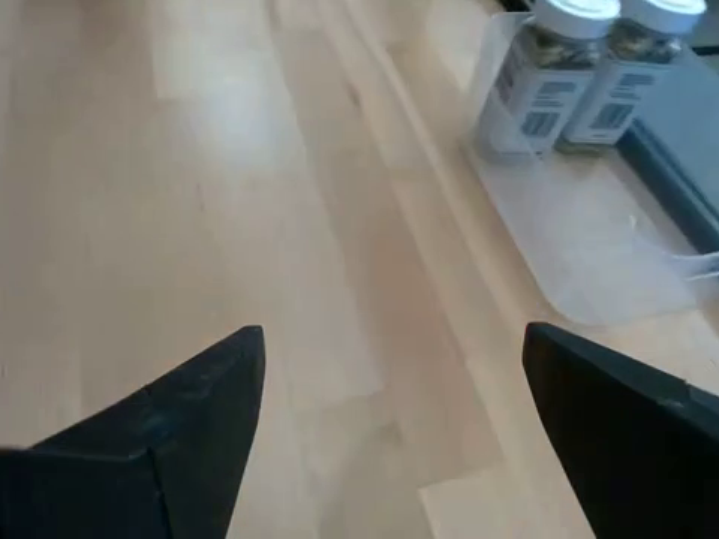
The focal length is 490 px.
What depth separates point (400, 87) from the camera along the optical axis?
385 millimetres

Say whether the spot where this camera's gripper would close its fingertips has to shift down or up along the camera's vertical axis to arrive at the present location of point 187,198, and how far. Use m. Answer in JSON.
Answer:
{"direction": "up", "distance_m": 0.062}

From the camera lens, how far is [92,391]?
22.1cm

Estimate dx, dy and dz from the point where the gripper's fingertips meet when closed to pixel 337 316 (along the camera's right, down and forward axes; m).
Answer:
(-0.019, 0.006, 0.154)

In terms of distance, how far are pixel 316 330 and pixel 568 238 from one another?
17.6 centimetres

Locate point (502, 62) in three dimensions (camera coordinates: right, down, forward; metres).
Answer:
(0.091, -0.132, 0.314)

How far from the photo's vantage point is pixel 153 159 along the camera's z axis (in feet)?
1.00

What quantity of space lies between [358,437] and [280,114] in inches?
9.05

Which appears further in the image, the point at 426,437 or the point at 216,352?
the point at 426,437

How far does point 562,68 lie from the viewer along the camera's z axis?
0.29m

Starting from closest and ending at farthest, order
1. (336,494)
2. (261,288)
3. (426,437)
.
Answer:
(336,494), (426,437), (261,288)

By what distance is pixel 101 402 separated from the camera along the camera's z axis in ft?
0.72

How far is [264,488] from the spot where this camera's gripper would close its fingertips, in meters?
0.14

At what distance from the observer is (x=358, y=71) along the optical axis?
390 mm

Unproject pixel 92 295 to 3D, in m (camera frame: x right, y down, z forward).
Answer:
(-0.138, 0.014, 0.246)

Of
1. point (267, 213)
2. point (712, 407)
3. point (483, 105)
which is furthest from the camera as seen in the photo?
point (483, 105)

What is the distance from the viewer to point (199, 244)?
0.900 feet

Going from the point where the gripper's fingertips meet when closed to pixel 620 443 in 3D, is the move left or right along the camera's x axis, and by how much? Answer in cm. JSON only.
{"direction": "right", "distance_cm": 3.3}

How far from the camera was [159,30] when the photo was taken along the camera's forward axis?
1.247 feet

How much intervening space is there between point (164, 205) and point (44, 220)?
6.5cm

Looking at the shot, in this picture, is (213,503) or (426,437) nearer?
(213,503)

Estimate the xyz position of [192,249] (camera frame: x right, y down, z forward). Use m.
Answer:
(-0.094, -0.011, 0.272)

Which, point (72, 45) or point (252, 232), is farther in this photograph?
point (72, 45)

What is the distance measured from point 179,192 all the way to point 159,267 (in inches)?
2.16

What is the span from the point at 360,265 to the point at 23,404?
179 millimetres

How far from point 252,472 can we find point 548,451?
0.470 ft

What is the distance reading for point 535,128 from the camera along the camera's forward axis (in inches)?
12.71
